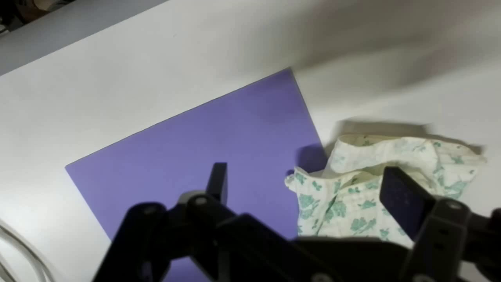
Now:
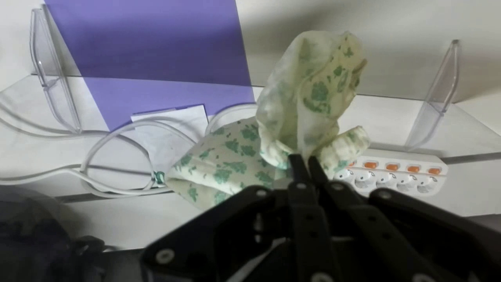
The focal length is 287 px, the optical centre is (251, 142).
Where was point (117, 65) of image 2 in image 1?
out of view
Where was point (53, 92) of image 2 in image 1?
out of view
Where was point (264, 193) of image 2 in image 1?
on the gripper
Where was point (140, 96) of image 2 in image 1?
out of view
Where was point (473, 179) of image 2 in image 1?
out of view
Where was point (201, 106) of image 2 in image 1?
out of view
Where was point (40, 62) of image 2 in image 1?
out of view
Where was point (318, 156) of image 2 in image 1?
moved
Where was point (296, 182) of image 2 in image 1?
on the gripper
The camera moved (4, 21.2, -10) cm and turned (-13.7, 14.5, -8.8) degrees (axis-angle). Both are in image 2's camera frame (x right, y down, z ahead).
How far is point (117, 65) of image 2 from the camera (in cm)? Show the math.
Match in image 1: out of view, so can't triangulate
Estimated depth ≈ 44.5 cm
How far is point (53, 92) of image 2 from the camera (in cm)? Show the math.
Match in image 1: out of view, so can't triangulate
Estimated depth ≈ 43.7 cm
